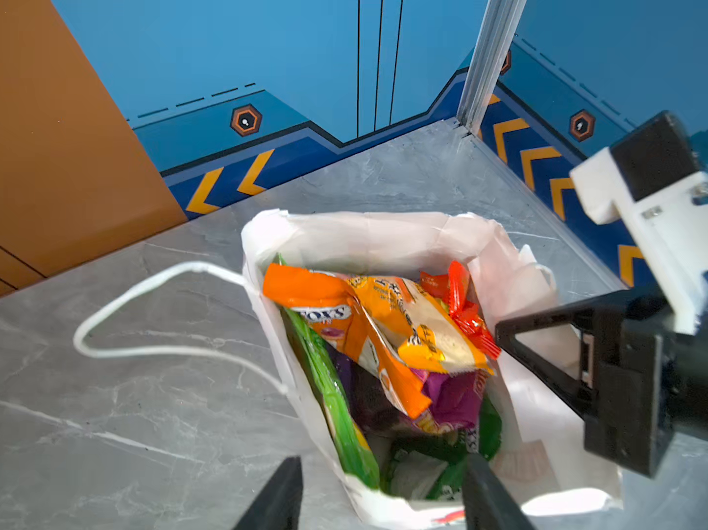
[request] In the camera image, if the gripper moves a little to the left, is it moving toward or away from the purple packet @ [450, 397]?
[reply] away from
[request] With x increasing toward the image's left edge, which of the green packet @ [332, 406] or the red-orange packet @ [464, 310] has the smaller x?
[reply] the red-orange packet
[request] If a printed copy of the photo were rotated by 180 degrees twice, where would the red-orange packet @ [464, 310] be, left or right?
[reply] right
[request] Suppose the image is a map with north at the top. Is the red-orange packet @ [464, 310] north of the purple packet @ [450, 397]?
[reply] yes
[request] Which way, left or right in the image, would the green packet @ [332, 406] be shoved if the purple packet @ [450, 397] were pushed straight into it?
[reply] left
